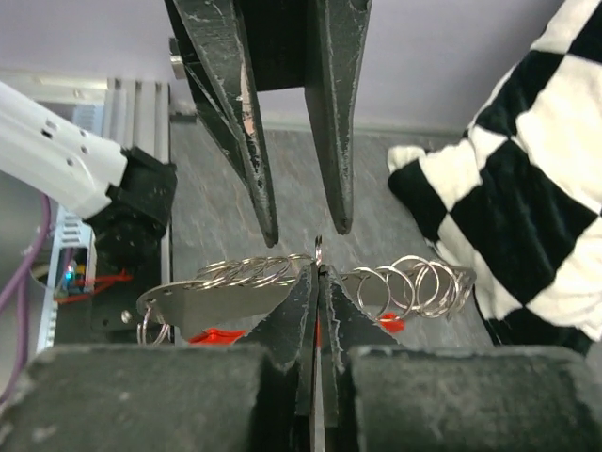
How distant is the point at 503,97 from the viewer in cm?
57.4

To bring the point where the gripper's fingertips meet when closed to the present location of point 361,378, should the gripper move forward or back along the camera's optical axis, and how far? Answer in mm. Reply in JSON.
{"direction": "back", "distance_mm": 116}

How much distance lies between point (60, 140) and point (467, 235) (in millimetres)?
470

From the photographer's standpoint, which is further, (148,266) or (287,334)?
(148,266)

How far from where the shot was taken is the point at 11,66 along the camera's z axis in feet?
2.005

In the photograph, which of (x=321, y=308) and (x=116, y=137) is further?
(x=116, y=137)

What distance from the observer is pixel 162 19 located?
1.926 ft

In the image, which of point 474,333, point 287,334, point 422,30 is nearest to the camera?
point 287,334

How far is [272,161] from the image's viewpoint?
641 millimetres

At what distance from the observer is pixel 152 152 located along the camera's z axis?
0.594m

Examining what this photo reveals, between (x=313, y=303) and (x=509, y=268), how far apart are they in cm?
47.5

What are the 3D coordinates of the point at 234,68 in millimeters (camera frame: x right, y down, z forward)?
(-21, -51, 132)

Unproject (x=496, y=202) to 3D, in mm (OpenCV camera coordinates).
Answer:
(250, -29, 504)

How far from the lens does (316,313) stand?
103mm

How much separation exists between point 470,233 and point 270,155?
1.055 feet

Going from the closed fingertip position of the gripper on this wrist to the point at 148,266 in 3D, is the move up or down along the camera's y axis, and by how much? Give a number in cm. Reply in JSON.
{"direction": "down", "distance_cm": 3.0}

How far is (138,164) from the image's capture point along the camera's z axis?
0.401m

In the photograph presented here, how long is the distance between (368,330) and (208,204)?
50.6cm

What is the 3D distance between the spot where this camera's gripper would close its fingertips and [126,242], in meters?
0.311

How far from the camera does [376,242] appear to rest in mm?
603

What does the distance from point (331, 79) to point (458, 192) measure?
454 millimetres

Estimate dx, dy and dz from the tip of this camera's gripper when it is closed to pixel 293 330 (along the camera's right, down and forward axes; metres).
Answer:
(-0.009, 0.005, -0.062)

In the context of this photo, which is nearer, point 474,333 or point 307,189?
point 474,333

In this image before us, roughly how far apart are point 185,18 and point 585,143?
0.512m

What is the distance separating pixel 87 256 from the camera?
0.487 meters

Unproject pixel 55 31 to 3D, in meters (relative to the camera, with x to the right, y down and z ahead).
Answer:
(-0.339, -0.268, 0.578)

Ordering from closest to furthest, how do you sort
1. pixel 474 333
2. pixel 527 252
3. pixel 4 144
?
pixel 4 144
pixel 527 252
pixel 474 333
